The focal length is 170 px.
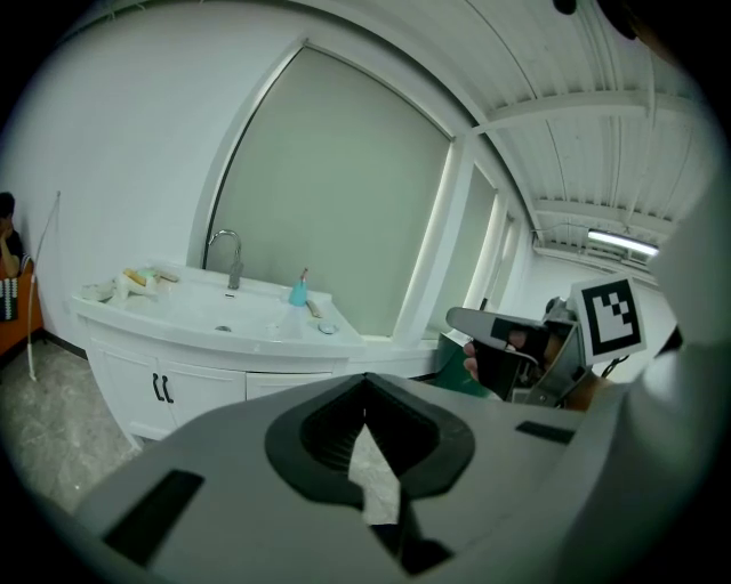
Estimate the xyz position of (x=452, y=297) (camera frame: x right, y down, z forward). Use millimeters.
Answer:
(988, 66, 1847)

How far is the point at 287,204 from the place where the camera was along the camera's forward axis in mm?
907

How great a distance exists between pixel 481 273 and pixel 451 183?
46.09 inches

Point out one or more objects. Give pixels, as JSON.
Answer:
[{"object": "bars", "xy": [137, 277]}]

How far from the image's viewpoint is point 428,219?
1422 millimetres

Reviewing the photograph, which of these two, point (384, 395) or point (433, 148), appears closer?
point (384, 395)

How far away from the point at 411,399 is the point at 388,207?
1.338 meters

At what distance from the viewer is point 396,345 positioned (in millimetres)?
1534

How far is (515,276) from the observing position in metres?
2.378

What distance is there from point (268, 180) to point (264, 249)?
1.328 ft

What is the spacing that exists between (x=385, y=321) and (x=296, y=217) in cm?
110.3

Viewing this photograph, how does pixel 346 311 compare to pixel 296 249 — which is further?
pixel 346 311

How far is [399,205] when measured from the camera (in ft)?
4.102

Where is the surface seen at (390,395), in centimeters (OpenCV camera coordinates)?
(1.2, 5.4, 8.1)

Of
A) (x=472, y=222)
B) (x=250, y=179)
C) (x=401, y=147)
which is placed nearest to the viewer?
(x=250, y=179)

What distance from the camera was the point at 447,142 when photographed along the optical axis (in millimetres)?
1259

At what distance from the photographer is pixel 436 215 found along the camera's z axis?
138.3cm

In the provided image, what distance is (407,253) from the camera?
142.3cm
